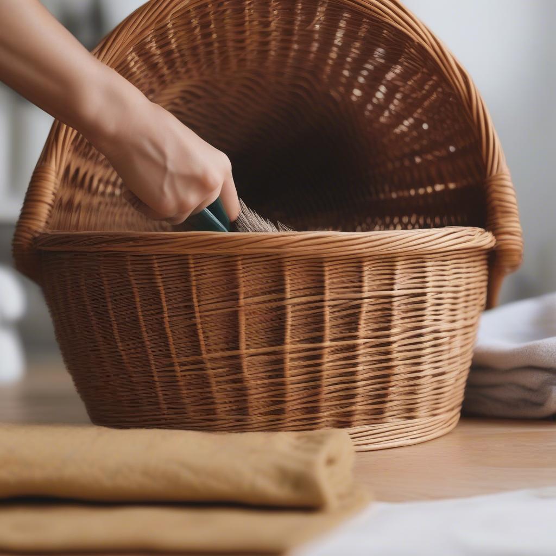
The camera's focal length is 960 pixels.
(1) What's the depth of the cleaning brush @ (240,225) in this frame?
Solution: 31.6 inches.
(2) teleop here, will the teal brush handle @ (210,219) fit between the pads at 0.4 inches open?
Solution: No.
(3) Judging from the image, how far is the cleaning brush @ (240,225) from the teal brush handle @ (210,219)?
Solution: 1.3 inches.
(4) How long do you think the basket rim @ (275,243) is?
Solution: 13.3 inches.
